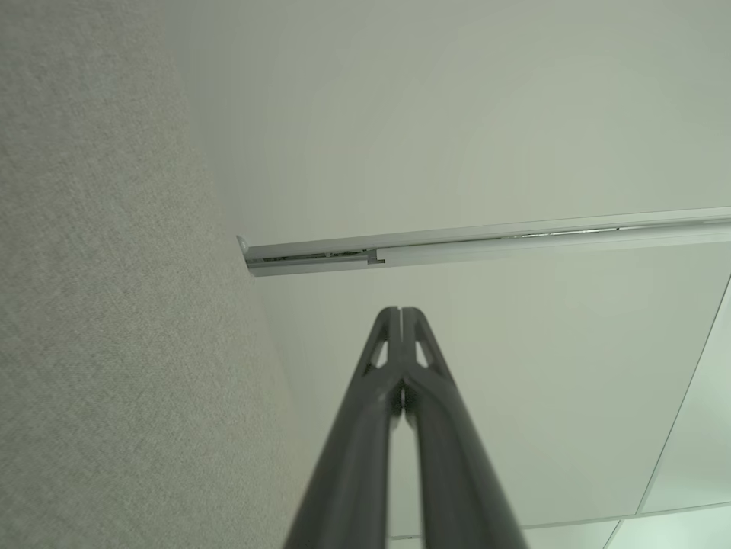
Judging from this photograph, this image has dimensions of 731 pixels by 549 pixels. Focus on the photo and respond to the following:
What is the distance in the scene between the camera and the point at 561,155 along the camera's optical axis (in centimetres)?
61.0

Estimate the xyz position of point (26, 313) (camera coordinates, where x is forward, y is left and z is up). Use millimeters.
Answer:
(211, 179, -21)

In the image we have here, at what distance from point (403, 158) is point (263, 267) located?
1.077 feet

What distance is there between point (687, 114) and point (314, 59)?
60.4 cm

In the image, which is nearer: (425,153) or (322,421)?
(425,153)

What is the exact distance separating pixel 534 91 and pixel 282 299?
1.900 feet

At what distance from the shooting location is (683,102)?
0.544 meters

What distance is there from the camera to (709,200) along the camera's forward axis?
1.982ft

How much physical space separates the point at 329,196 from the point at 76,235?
45.6 centimetres

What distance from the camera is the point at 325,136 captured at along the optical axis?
0.622 metres

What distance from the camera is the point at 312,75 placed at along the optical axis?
0.580 m

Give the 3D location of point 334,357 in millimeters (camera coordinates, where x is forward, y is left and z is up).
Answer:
(824, 65, -182)

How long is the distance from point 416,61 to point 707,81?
46.8 centimetres

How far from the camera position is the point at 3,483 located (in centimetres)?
17.5

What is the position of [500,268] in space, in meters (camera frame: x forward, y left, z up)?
(0.687, -0.258, 0.013)

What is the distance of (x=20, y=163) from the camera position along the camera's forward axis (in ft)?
0.711

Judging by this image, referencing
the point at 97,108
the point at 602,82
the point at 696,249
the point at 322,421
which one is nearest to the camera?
the point at 97,108

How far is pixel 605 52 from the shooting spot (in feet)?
1.760

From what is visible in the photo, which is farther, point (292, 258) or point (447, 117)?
point (292, 258)

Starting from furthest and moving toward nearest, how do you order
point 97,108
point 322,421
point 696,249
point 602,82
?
point 322,421 → point 696,249 → point 602,82 → point 97,108

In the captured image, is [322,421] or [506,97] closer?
[506,97]

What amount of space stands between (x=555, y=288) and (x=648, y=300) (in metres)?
0.206

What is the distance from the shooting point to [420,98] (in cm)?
58.8
